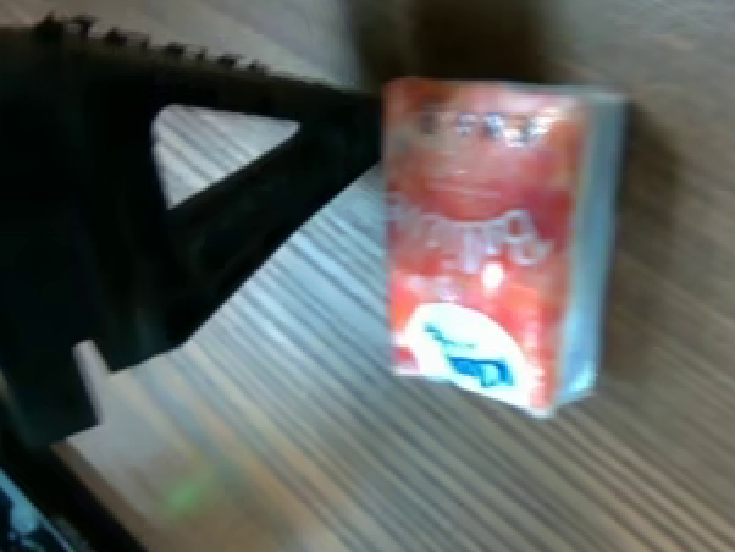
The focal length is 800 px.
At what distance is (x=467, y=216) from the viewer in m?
0.175

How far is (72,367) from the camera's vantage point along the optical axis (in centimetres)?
14.9

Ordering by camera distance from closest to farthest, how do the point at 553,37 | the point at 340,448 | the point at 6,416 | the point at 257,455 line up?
the point at 553,37, the point at 340,448, the point at 257,455, the point at 6,416

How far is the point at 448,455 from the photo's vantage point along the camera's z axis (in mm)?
244

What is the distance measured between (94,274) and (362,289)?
0.103 metres

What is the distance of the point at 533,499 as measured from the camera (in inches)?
8.91

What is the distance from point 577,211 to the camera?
166mm

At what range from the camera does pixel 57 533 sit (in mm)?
395

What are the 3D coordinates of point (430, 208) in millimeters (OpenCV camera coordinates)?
(15, -15, 181)

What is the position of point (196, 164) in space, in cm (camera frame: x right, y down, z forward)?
(-5.8, -3.8, 28.7)

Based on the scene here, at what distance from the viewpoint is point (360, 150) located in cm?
20.5

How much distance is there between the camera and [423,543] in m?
0.262

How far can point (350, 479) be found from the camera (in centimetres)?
27.9

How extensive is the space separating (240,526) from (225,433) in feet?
0.144

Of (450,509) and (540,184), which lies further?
(450,509)

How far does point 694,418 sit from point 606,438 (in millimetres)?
26

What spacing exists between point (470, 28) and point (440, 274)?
0.213 ft

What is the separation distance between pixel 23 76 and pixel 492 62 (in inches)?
4.21

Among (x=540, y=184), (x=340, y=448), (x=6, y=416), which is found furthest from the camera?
(x=6, y=416)

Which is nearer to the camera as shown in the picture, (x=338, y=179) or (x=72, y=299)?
(x=72, y=299)

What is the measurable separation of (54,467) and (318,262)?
250mm

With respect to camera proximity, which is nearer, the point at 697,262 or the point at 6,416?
the point at 697,262

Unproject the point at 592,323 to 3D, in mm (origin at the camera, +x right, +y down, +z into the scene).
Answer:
(54, 11, 183)
